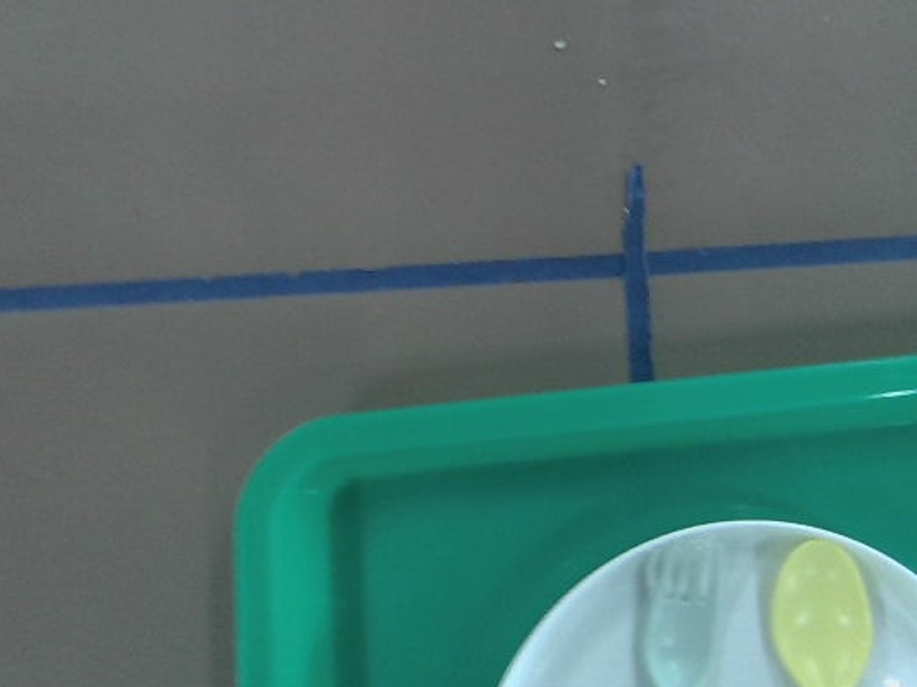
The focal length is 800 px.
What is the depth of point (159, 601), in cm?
30.0
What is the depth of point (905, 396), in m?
0.28
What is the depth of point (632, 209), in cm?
31.8
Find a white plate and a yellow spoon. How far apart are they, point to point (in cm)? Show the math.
White plate: at (581, 656), depth ≈ 28.4 cm
Yellow spoon: at (822, 630), depth ≈ 27.9 cm
Gap in the image plane ≈ 8.5 cm
Depth gap = 28.4 - 27.9 = 0.5 cm
Total distance = sqrt(gap in the image plane^2 + depth gap^2) = sqrt(8.5^2 + 0.5^2) = 8.5 cm
